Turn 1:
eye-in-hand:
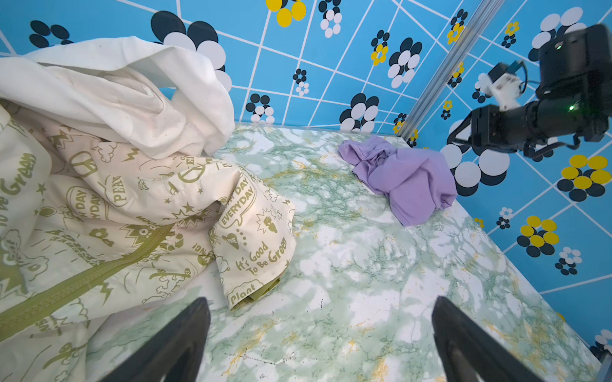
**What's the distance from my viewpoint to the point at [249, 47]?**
Depth: 493 millimetres.

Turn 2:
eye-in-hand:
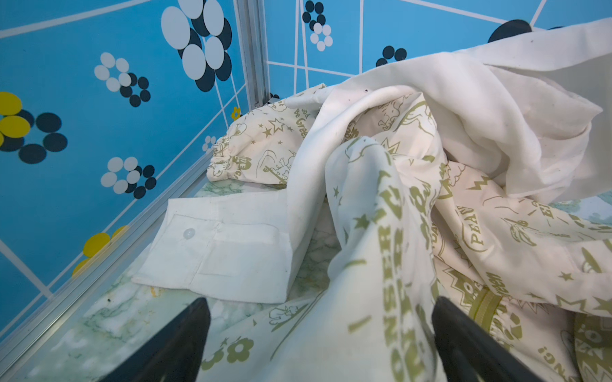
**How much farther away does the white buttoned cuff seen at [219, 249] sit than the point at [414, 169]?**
The gap is 105 millimetres.

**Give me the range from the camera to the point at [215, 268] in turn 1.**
It's roughly 341 millimetres from the lens.

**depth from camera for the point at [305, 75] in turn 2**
I'd estimate 474 millimetres.

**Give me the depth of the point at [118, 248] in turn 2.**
Depth: 300 millimetres.

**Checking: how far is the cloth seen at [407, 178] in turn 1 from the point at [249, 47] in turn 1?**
That's roughly 468 millimetres.

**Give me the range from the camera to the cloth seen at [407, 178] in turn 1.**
564 millimetres from the camera.

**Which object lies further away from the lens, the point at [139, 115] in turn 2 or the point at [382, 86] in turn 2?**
That's the point at [139, 115] in turn 2.

